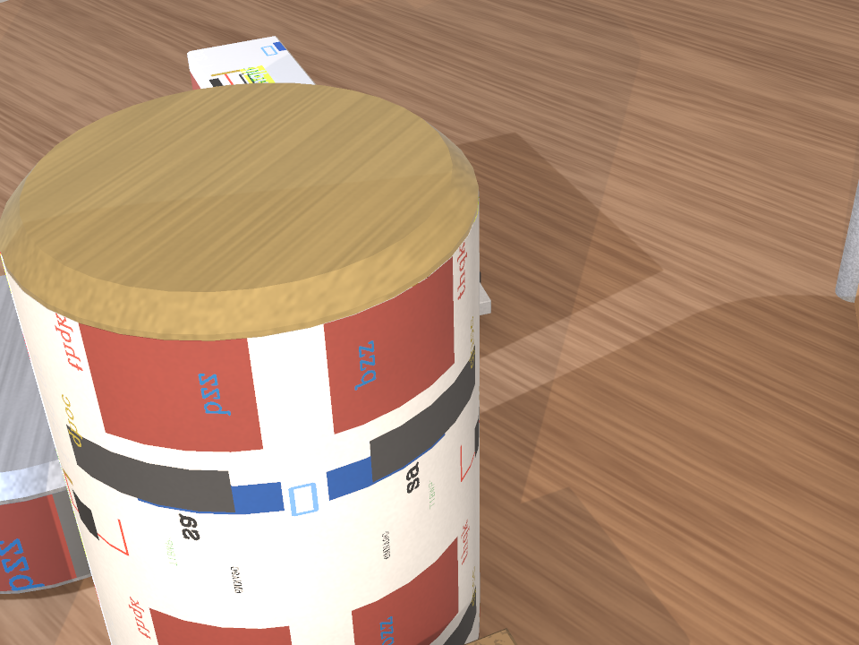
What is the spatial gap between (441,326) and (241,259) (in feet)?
0.104

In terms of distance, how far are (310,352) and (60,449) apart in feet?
0.177

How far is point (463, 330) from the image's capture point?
0.181 meters

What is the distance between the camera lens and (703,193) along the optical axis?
39.1 centimetres

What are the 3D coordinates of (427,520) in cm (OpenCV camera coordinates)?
(0.0, 3.2, 19.0)

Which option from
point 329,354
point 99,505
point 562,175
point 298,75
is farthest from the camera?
point 562,175

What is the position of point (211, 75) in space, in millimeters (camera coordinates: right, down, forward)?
(-57, -65, 306)

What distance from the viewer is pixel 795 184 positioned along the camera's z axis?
394 millimetres

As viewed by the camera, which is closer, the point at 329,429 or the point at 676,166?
the point at 329,429

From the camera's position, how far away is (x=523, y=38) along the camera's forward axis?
0.502 meters

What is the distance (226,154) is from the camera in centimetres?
18.5

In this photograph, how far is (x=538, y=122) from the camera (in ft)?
1.434

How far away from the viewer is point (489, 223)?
1.242ft

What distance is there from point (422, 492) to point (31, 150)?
0.298m

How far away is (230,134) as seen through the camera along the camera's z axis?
19.1 cm

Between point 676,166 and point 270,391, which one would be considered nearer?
point 270,391

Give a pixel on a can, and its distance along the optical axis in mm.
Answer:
(261, 365), 156 mm

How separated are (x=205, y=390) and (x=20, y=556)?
0.363ft
